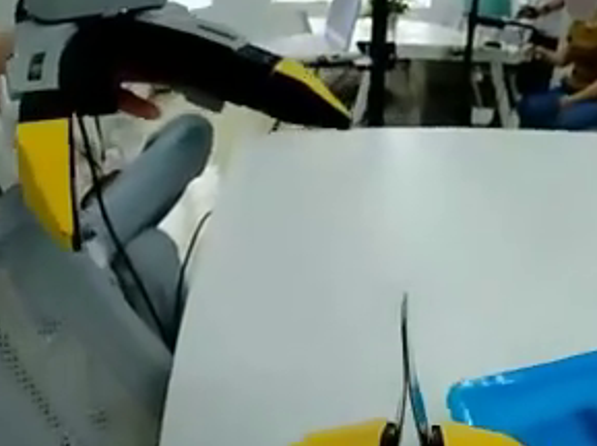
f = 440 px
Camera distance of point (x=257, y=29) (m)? 3.97 metres
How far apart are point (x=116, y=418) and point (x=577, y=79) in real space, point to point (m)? 2.30 metres
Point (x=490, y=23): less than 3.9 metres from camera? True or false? true
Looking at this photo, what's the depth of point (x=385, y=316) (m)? 0.32 metres
